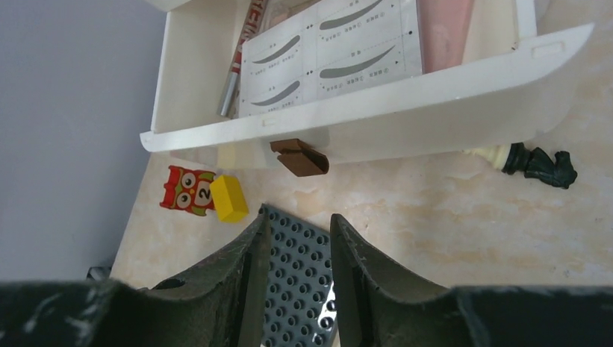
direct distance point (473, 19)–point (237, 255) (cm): 17.8
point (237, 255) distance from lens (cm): 9.4
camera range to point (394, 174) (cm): 28.4
